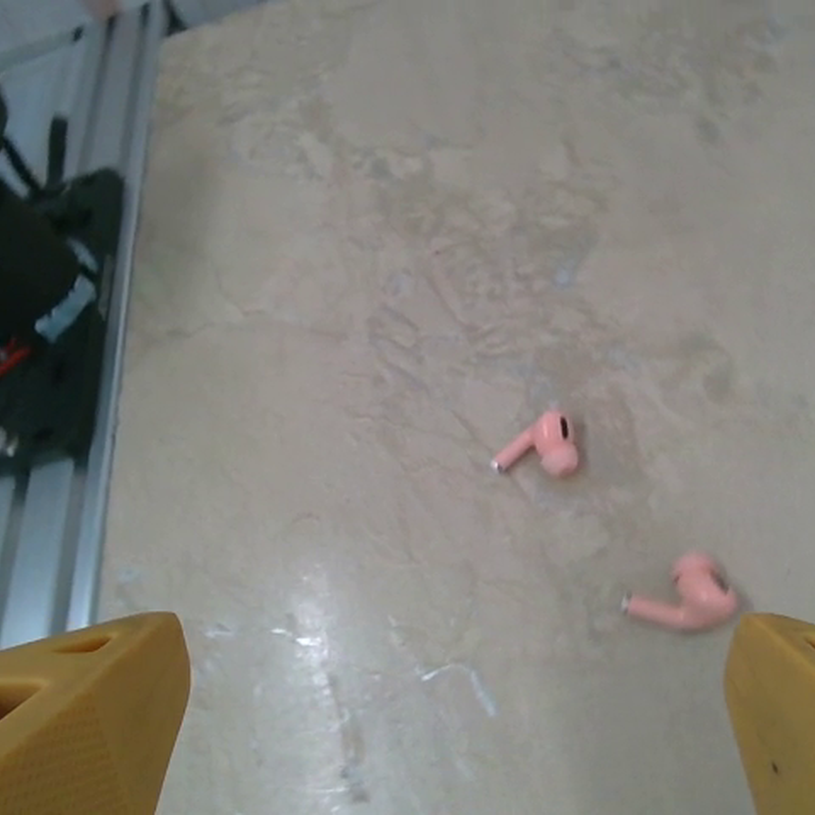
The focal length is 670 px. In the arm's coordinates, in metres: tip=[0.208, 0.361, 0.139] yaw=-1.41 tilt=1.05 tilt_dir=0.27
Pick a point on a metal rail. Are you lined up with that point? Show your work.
Metal rail: at (111, 399)
Spot straight below the gripper: (537, 742)
Offset right in the picture ≈ -0.193 m
Offset up in the picture ≈ 0.147 m
Picture right, in the arm's axes = (cos(yaw), sin(yaw)) = (cos(-1.41), sin(-1.41)) = (0.160, -0.987)
Picture up, in the arm's axes = (-sin(yaw), cos(yaw)) = (0.987, 0.160)
Move = offset right * picture right + offset up * picture up = -0.193 * (0.160, -0.987) + 0.147 * (0.987, 0.160) = (0.114, 0.214) m
Target = tip + move = (0.208, 0.361) + (0.114, 0.214) = (0.322, 0.575) m
Distance to move = sqrt(0.114^2 + 0.214^2) = 0.242 m
Lined up (within 0.02 m)? 0.242 >= 0.02, so no
